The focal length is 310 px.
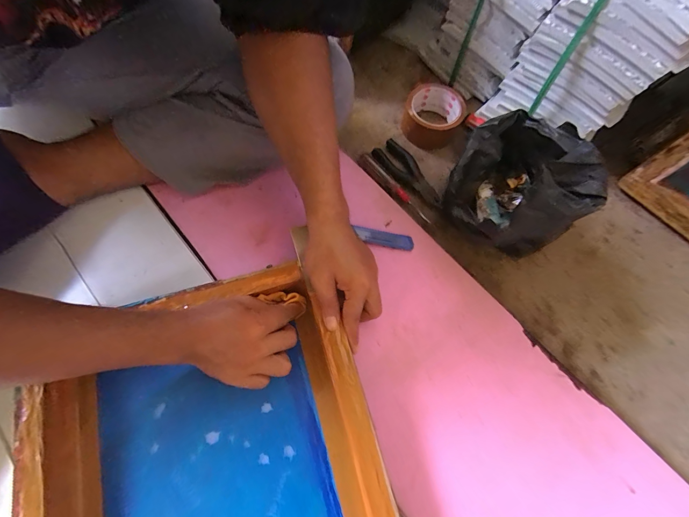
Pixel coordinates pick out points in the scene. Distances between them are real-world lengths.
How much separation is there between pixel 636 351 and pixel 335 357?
0.421 metres

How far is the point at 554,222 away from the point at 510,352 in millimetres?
179

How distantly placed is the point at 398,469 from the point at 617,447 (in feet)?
0.871

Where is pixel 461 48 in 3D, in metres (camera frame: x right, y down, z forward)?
(0.196, -0.351, 0.510)

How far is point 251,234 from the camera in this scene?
0.477 meters

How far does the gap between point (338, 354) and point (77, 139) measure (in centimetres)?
46.5

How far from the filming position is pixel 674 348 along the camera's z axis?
41.8 centimetres

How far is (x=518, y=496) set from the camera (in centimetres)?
36.0

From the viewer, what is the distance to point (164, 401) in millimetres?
377

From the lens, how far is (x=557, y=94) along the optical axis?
450 millimetres

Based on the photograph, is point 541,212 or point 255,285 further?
point 255,285

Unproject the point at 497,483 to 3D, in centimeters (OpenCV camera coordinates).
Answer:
(18.4, 26.8, 36.5)

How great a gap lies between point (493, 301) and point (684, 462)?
0.970ft

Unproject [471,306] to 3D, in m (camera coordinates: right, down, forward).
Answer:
(0.177, 0.067, 0.424)

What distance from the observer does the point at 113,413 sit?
36.9cm

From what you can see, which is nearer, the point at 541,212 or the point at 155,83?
the point at 541,212

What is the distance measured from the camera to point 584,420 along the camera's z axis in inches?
14.78

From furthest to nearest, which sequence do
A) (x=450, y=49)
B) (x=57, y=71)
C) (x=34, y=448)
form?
(x=450, y=49), (x=57, y=71), (x=34, y=448)

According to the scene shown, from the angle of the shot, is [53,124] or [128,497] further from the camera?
[53,124]

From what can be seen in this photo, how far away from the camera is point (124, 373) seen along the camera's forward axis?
1.231 ft

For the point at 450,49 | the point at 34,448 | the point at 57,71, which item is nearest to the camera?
the point at 34,448

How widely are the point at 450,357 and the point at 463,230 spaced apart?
0.636 feet

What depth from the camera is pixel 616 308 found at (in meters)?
0.442
